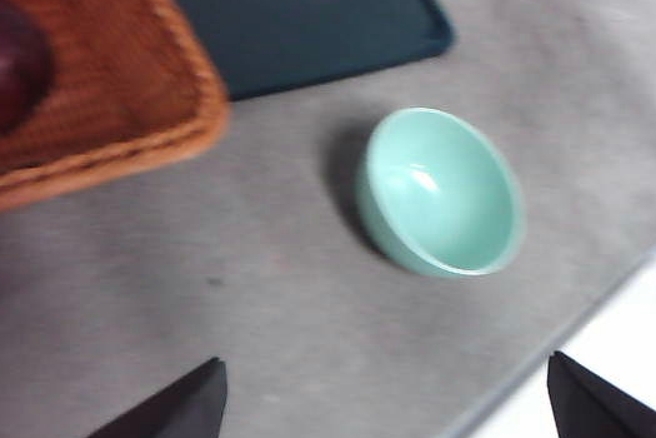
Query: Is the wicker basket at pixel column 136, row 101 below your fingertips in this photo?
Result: No.
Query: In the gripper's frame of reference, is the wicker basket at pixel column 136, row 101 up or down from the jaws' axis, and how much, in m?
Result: 0.03 metres up.
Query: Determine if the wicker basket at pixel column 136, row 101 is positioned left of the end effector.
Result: Yes.
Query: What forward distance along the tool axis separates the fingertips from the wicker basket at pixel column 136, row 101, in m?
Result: Around 0.22 metres.
